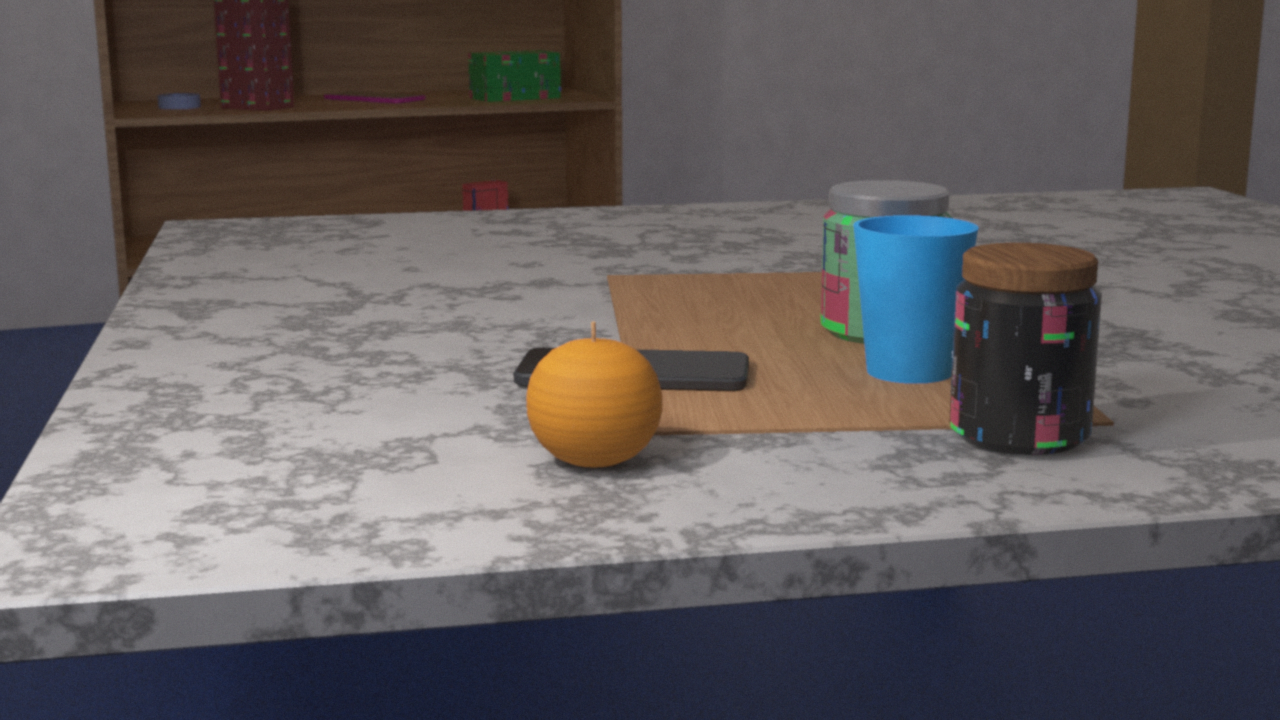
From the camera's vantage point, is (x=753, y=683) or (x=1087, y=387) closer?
(x=1087, y=387)

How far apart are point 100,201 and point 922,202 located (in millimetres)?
3275

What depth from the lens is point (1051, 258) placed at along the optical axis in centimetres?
83.0

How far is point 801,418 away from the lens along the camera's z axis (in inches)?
35.57

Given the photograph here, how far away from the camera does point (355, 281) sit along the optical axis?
4.213ft

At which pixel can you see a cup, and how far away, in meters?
(910,293), 0.953 meters

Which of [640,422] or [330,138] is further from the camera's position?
[330,138]

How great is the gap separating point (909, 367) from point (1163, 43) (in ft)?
9.851

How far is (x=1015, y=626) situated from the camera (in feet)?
7.245

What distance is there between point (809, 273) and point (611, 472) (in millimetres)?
521

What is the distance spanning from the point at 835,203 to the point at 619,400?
1.087 ft

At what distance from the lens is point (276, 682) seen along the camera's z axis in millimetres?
2046

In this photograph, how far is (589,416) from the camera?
79.2 centimetres

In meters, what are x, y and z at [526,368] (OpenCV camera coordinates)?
(-0.070, 0.005, 0.979)

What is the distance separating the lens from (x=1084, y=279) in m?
0.819

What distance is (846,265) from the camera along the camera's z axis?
106.0 centimetres

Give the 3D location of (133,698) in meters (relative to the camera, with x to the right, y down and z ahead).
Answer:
(-0.641, 0.428, 2.003)

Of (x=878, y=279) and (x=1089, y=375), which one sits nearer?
(x=1089, y=375)
